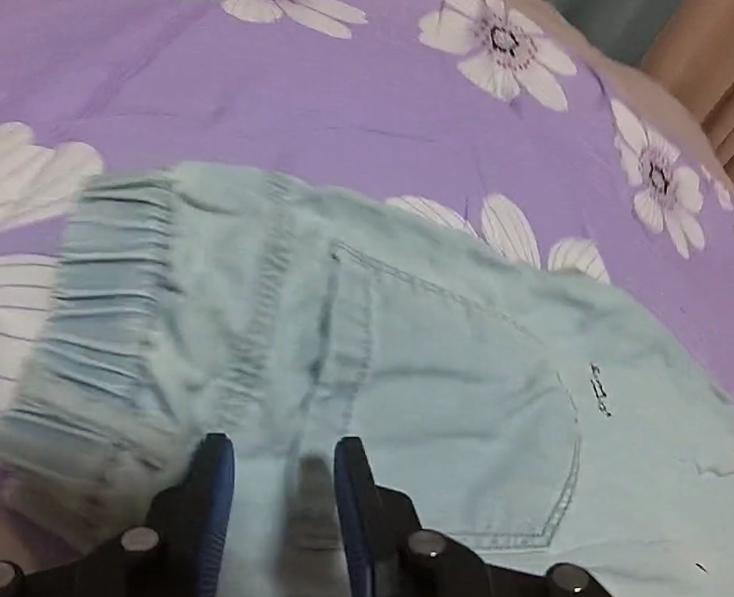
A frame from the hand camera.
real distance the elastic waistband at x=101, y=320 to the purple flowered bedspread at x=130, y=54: 219 millimetres
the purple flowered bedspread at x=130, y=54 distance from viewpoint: 240 millimetres
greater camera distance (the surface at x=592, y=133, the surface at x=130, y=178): the surface at x=592, y=133
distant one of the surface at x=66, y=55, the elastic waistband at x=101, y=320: the surface at x=66, y=55
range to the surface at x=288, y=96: 281 millimetres
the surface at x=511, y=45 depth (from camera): 548 millimetres
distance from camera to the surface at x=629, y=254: 394 millimetres
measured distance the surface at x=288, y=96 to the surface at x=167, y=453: 243 millimetres
